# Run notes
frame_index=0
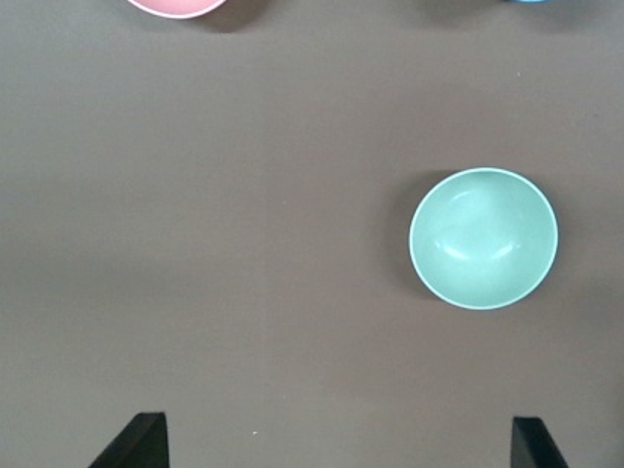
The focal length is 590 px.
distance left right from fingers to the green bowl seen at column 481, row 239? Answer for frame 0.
right: 11.2 centimeters

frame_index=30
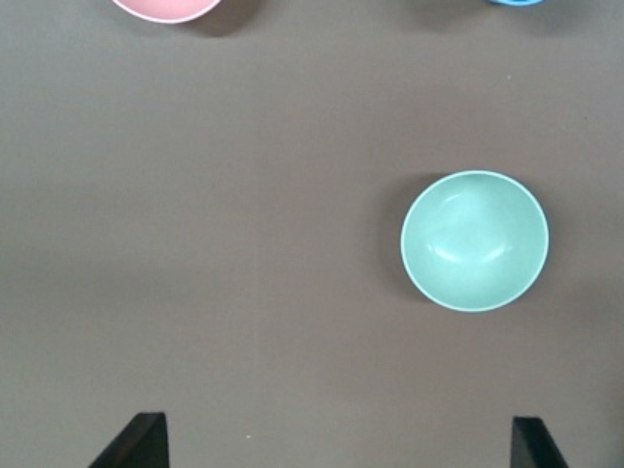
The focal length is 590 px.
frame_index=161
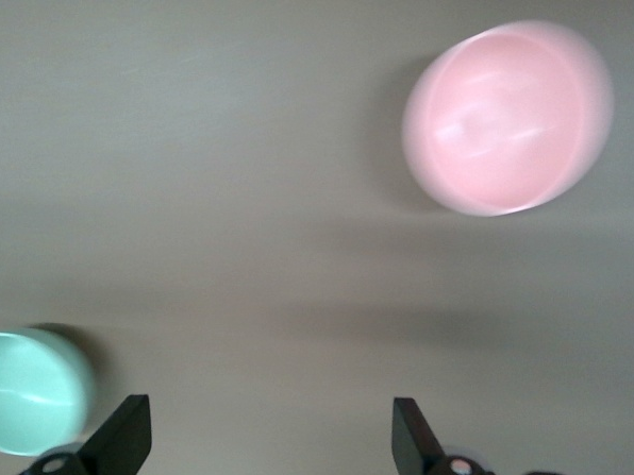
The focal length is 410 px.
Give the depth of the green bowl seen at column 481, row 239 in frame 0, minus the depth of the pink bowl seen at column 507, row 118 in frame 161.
23.2 centimeters

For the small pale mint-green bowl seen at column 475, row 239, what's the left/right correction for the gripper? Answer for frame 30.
right: 10.6 centimeters

